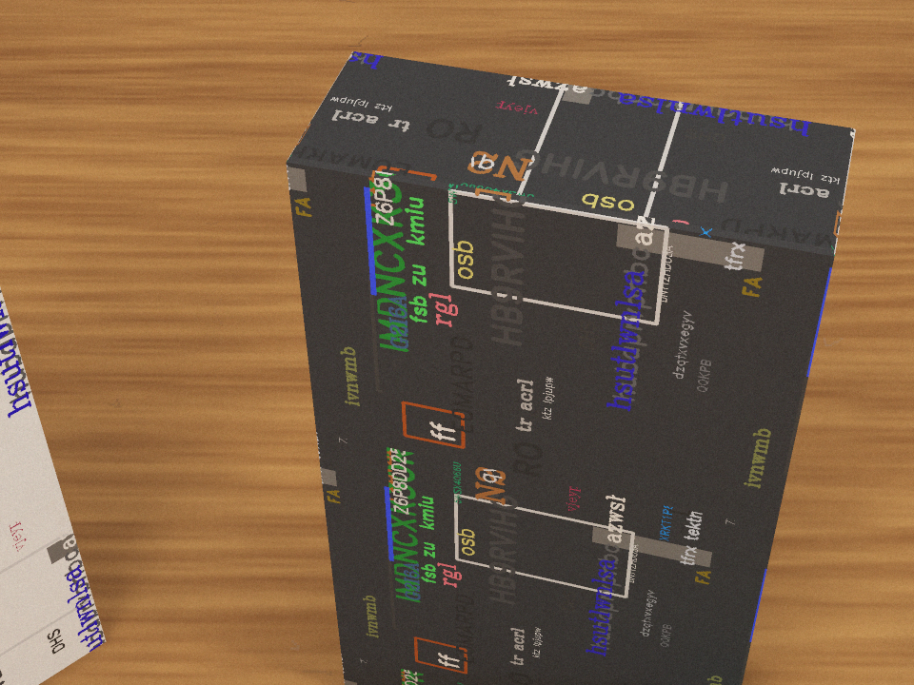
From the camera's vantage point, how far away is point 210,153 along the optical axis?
1.736ft

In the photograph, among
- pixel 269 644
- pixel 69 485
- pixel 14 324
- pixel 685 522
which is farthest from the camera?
pixel 14 324

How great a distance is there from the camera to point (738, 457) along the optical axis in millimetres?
277

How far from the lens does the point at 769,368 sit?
0.260 m

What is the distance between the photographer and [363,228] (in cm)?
26.4

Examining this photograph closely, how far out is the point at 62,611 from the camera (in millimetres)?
364

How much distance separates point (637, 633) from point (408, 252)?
107 mm

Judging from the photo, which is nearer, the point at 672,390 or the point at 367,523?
the point at 672,390

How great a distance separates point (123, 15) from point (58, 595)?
303 mm

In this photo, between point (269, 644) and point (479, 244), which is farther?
point (269, 644)

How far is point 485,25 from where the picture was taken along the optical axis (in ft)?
1.923

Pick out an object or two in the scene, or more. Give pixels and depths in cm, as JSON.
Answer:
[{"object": "box", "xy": [554, 369], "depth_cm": 27.5}]

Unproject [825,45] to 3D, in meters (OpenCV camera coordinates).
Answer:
(0.140, -0.113, 0.574)

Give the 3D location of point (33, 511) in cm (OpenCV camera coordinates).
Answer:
(-9.5, 3.8, 33.9)

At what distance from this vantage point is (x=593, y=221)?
0.248 meters

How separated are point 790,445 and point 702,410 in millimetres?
17

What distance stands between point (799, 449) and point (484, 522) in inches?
5.82

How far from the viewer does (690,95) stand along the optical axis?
551 mm
